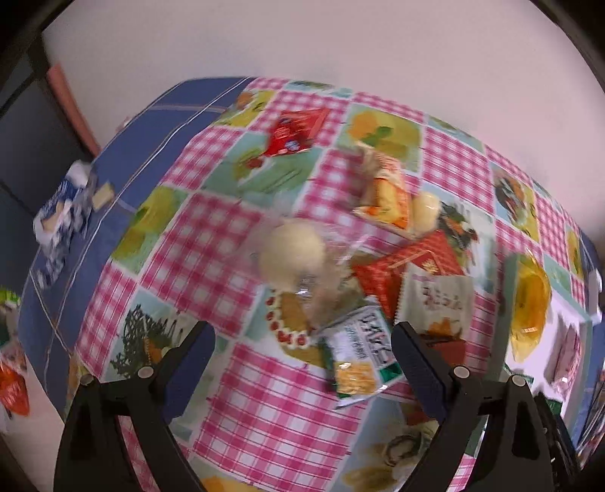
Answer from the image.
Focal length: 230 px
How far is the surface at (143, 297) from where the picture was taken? 19.2 cm
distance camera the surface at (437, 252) 20.1 cm
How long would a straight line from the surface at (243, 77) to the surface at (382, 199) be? 42.6 cm
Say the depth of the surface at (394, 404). 15.7 cm
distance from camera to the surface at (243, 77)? 36.9 cm
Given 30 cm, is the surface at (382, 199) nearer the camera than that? yes
